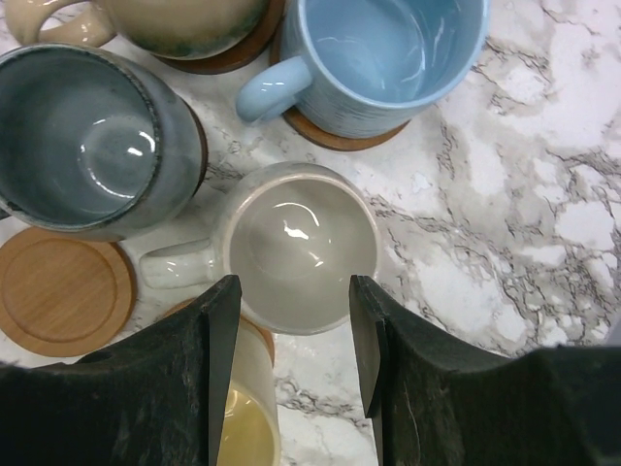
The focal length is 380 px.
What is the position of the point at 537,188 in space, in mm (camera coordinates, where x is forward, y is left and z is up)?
(299, -177, 36)

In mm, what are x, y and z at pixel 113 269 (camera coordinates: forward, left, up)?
(250, 131, -23)

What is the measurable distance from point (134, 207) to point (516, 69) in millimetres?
286

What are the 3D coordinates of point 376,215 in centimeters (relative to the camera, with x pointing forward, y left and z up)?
(28.2, -4.8, 1.5)

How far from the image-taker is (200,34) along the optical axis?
0.186 m

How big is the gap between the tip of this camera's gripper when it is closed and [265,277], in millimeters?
104

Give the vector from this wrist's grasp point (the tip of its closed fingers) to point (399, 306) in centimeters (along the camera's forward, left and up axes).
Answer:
(-4.2, -3.1, -0.2)

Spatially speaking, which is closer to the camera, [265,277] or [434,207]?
[265,277]

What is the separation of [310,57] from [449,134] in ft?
0.493

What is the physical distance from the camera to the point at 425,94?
0.188 metres

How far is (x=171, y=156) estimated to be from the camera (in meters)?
0.175

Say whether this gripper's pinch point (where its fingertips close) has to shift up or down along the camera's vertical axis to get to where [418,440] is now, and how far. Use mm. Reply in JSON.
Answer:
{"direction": "down", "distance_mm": 18}

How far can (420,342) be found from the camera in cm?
8.1

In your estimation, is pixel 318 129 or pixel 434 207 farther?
pixel 434 207

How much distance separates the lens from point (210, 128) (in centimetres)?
25.8

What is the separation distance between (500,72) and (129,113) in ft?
0.868

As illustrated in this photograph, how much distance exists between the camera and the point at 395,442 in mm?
81

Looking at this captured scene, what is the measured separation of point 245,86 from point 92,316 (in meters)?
0.182

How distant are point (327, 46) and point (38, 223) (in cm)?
19.8

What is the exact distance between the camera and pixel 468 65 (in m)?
0.181

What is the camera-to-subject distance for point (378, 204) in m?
0.281

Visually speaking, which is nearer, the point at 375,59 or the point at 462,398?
the point at 462,398

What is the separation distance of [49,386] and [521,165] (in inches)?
12.82

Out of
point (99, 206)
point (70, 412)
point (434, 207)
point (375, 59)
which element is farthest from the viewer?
point (434, 207)

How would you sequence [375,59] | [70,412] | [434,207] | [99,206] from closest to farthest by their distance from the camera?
[70,412] < [99,206] < [375,59] < [434,207]

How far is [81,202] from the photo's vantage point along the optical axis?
21.6 cm

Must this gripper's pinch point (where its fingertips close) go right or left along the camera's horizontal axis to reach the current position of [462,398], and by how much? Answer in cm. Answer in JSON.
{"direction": "right", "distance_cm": 2.6}
